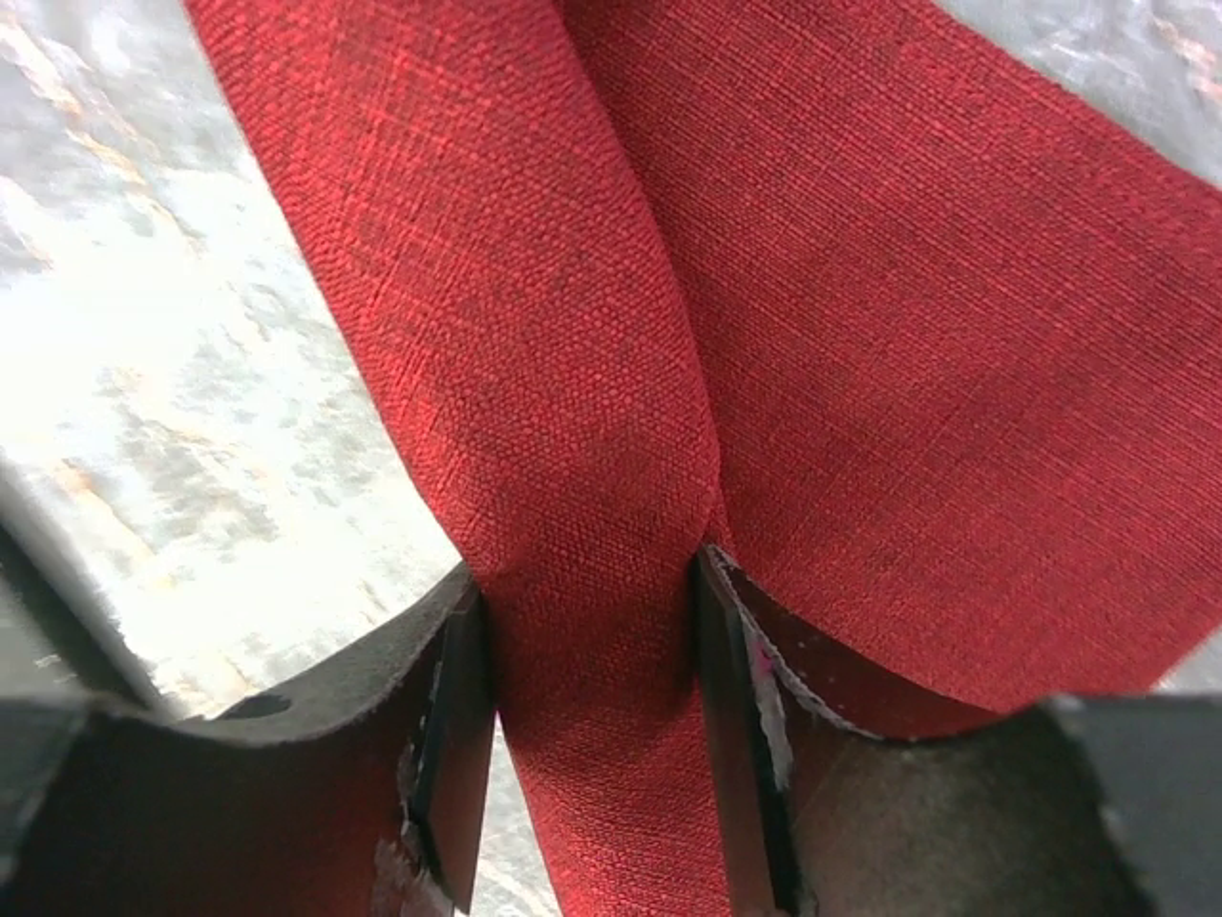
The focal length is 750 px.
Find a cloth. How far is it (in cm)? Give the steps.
Location: (787, 281)
Endpoints: (413, 474), (1162, 162)
Apparent size = √((1162 - 413)² + (474 - 162)²) = 811 px
Physical size ≈ 13.0 cm
Distance from the camera = focal length · physical size / apparent size = 750 · 13.0 / 811 = 12.0 cm
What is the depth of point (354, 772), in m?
0.060
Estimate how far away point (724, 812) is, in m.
0.109
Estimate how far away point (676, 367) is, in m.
0.118
